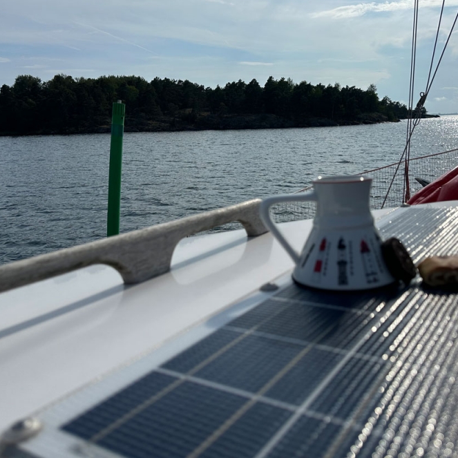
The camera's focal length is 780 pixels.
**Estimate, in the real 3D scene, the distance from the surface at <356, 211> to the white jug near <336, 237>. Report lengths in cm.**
About 3.5 centimetres.

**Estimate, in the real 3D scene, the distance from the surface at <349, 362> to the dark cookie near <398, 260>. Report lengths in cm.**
About 18.3 centimetres.

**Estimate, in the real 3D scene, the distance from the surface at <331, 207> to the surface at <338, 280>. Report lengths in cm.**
About 7.5 centimetres.

